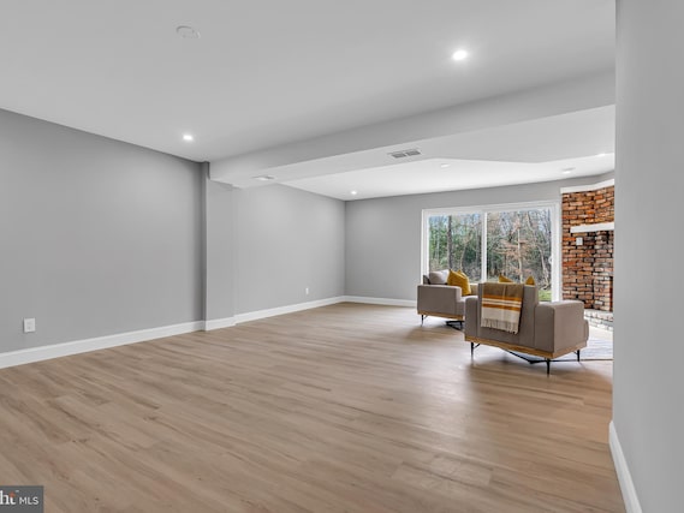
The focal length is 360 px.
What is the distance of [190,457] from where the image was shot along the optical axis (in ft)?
6.82

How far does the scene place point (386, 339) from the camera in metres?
5.06

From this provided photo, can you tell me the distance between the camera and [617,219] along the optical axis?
201 cm

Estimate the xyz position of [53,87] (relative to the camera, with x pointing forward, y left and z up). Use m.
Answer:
(3.28, 2.60, 1.52)

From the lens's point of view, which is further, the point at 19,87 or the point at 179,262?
the point at 179,262

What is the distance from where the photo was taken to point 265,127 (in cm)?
432

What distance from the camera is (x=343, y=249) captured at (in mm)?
9484

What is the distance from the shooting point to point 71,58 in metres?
2.81

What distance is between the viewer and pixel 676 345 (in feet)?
3.26

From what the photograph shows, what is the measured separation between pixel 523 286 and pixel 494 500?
2463 millimetres

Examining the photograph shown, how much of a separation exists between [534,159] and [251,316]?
5.20 meters

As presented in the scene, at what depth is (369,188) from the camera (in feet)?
25.4

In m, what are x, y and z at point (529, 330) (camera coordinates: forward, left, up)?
(3.63, -1.89, -0.75)

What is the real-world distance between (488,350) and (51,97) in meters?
5.41

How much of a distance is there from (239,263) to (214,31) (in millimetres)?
4479

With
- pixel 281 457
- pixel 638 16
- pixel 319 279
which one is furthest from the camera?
pixel 319 279

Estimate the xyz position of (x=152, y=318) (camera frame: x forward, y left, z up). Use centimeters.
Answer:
(514, 269, -89)

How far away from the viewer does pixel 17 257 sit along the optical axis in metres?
3.90

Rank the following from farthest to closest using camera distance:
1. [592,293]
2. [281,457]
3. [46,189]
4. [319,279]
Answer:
[319,279], [592,293], [46,189], [281,457]

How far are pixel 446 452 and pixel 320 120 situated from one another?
3440mm

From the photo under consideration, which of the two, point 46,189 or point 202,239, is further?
point 202,239

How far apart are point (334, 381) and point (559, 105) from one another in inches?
125

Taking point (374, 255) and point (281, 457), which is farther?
point (374, 255)
